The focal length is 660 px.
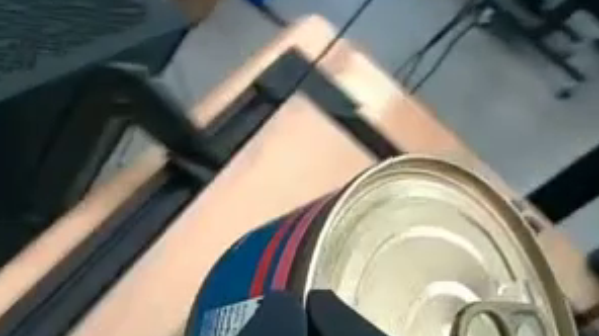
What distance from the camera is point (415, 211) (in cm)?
14.3

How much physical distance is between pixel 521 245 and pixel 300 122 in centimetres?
19.0

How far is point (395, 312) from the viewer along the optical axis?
5.12 inches

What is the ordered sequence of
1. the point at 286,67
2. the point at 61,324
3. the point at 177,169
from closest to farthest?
the point at 61,324 < the point at 177,169 < the point at 286,67

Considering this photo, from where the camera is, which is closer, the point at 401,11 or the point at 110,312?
the point at 110,312

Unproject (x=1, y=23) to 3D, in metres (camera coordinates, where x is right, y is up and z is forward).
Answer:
(-0.321, 0.156, 0.689)

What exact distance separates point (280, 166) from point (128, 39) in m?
0.55

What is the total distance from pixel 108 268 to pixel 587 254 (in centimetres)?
44.0

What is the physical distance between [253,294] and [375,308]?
0.081 ft

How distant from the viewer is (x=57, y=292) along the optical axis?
22.5 centimetres

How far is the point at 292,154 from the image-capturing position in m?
0.32

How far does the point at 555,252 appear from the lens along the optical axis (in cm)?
51.6

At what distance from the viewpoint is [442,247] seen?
0.14 meters

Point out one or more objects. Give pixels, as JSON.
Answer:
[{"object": "top pull-tab tin", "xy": [343, 249]}]

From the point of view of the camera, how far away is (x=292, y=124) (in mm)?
333

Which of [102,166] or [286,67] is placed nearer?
[102,166]

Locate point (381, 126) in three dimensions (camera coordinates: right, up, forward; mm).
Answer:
(58, 29, 483)

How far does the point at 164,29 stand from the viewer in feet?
2.79
